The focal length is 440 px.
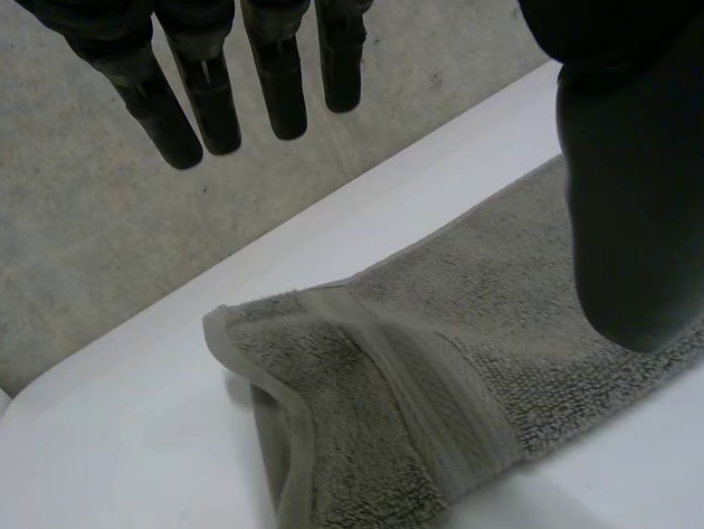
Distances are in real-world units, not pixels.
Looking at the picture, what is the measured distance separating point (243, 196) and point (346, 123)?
19.9 cm

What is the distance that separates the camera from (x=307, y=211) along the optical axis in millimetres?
666

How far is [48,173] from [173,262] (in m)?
0.185

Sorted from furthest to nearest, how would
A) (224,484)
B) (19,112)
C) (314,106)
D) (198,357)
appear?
(314,106), (19,112), (198,357), (224,484)

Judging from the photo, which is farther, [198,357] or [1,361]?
[1,361]

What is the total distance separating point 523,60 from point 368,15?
1.043 feet

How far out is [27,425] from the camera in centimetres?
44.3

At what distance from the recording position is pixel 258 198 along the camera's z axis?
0.658 meters

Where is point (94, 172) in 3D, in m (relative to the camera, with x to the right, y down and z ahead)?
(-0.333, -0.119, 0.565)

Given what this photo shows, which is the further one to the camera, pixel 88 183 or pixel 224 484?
pixel 88 183

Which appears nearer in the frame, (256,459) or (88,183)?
(256,459)

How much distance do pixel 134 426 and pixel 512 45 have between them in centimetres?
82.4

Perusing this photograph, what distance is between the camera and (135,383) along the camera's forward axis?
0.398 meters

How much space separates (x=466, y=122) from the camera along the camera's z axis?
0.697 m

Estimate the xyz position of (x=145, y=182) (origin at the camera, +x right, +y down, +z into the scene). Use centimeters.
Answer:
(-27.9, -11.0, 59.2)

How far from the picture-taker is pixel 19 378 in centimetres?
57.4

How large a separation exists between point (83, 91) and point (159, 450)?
0.470m

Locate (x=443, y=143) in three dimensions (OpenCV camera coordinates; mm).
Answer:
(135, -179, 651)

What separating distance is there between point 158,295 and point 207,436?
402 mm

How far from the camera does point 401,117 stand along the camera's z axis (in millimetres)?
725

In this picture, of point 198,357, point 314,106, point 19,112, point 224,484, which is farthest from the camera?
point 314,106

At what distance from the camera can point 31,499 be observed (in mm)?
313

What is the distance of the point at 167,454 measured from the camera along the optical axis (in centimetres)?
28.0
